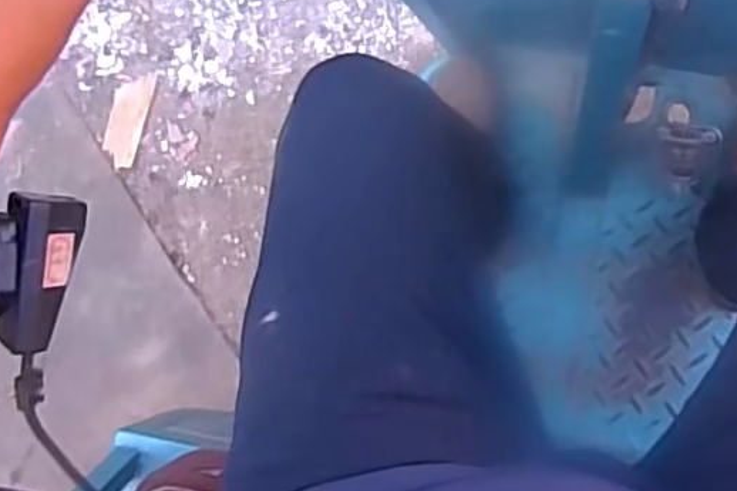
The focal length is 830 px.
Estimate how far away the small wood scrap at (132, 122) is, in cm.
133.1
